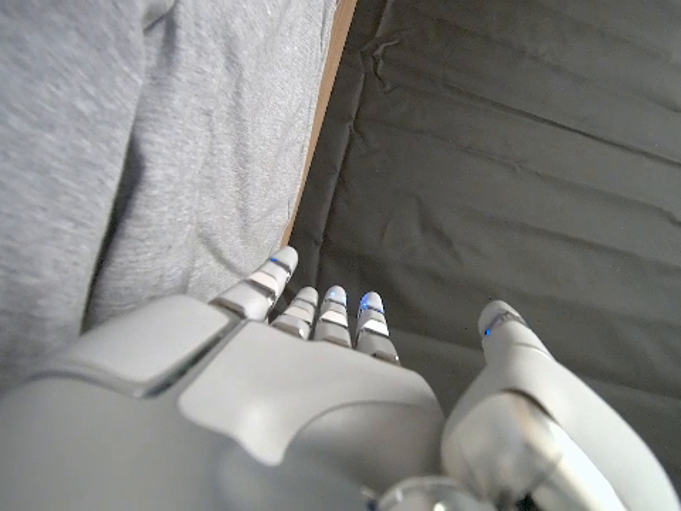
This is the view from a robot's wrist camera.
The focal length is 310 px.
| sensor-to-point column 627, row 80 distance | 51.3 centimeters. |
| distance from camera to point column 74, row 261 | 10.1 centimeters. |
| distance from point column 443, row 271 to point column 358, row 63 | 34.8 centimeters. |
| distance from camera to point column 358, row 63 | 52.8 centimeters. |
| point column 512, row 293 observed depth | 47.9 centimeters. |
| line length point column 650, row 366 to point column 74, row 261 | 70.3 centimeters. |
